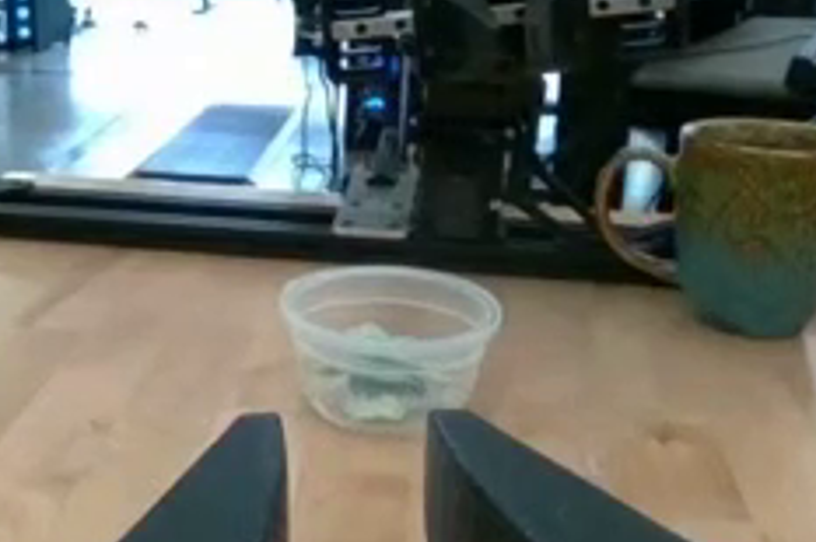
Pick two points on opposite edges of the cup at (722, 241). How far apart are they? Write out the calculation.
Real span ~ 12.7 cm
Opposite edges: (707, 324), (745, 121)
Span in the image = sqrt((745 - 707)**2 + (324 - 121)**2) = 207 px
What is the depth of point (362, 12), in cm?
60.9
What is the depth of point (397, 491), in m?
0.490
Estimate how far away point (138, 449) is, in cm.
52.5
